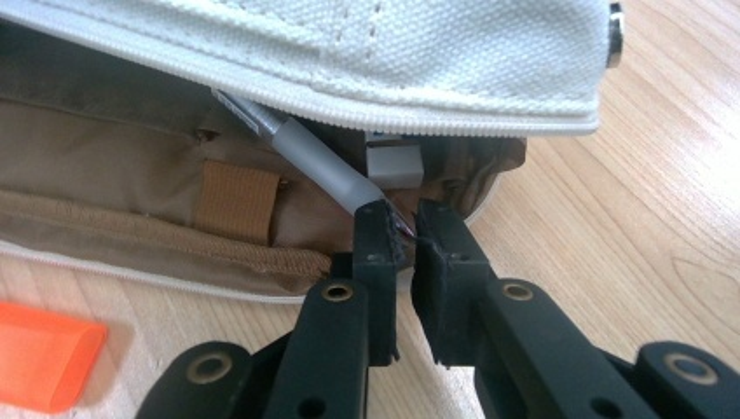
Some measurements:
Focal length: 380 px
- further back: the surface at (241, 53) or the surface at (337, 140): The surface at (337, 140)
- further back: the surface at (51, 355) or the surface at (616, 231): The surface at (616, 231)
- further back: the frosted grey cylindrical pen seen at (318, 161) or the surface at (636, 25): The surface at (636, 25)
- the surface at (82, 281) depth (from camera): 12 cm
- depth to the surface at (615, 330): 12 cm
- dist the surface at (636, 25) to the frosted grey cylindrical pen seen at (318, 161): 16 cm
